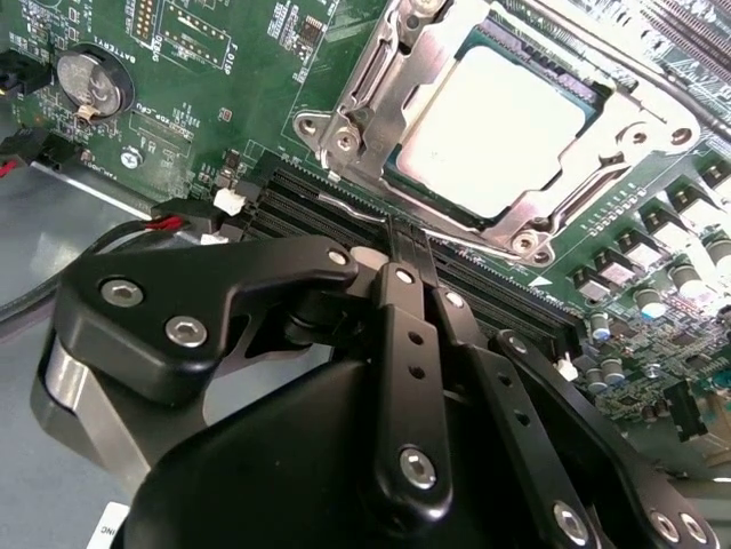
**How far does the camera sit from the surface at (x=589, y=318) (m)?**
approx. 0.180 m

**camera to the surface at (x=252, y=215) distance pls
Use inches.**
approx. 6.3 in

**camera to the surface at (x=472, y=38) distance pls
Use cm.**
approx. 11.4 cm

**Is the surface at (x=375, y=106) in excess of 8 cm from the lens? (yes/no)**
yes

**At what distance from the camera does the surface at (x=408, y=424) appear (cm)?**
approx. 7.1 cm

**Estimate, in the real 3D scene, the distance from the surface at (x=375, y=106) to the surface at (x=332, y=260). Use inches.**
approx. 1.9 in

